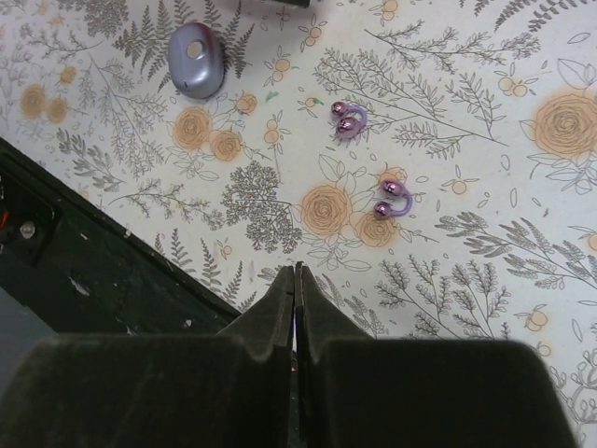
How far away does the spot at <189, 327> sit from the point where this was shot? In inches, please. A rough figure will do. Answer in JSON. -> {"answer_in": 13}
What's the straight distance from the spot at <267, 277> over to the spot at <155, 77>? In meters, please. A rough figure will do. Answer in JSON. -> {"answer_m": 0.22}
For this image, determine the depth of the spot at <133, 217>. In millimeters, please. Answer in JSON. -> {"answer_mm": 347}
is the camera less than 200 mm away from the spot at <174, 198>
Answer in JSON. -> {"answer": false}
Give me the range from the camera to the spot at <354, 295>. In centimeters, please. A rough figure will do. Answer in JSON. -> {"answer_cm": 28}
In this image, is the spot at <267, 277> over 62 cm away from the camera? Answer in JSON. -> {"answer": false}
